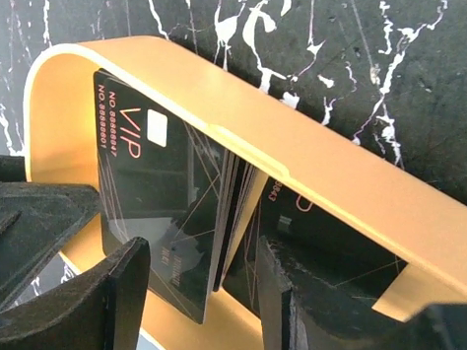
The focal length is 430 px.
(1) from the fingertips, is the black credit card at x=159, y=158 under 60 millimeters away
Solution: Yes
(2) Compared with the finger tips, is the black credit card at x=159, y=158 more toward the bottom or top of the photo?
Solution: Top
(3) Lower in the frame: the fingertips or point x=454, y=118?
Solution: The fingertips
